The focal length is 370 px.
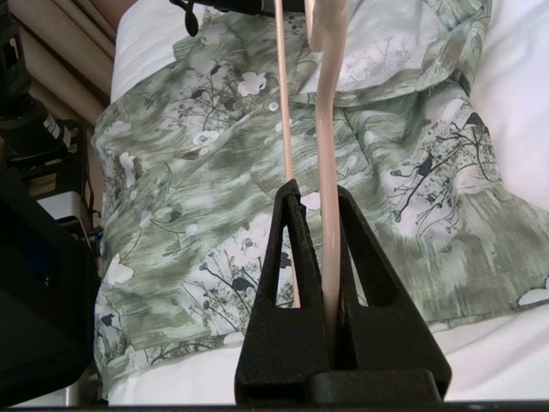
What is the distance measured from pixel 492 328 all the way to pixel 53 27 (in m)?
1.519

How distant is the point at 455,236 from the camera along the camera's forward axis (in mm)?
264

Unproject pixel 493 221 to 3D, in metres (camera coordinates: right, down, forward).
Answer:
(0.147, 0.010, 0.242)

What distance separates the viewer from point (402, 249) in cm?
28.7

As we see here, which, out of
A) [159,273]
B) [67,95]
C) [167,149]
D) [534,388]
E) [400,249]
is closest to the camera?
[534,388]

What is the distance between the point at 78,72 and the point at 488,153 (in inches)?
60.06

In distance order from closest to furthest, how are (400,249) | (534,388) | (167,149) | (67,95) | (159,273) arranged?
1. (534,388)
2. (400,249)
3. (159,273)
4. (167,149)
5. (67,95)

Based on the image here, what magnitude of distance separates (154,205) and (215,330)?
176mm

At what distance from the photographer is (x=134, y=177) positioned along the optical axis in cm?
48.3

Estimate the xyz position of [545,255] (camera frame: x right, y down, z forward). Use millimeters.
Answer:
(173, 32, 229)

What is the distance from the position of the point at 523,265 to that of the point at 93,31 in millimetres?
1522

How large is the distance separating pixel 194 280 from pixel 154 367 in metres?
0.083

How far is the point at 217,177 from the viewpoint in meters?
0.407

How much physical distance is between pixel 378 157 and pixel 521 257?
5.18 inches

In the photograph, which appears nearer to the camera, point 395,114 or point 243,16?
point 395,114

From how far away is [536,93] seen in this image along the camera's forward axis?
317mm

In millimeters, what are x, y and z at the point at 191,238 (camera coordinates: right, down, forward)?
(-85, 34, 383)

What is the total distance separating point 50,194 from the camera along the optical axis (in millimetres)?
612

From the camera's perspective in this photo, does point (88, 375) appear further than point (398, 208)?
Yes

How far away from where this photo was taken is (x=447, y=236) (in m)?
0.267

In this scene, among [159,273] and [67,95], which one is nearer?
[159,273]

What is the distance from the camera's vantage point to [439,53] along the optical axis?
30.9 cm

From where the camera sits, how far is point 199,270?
14.45 inches
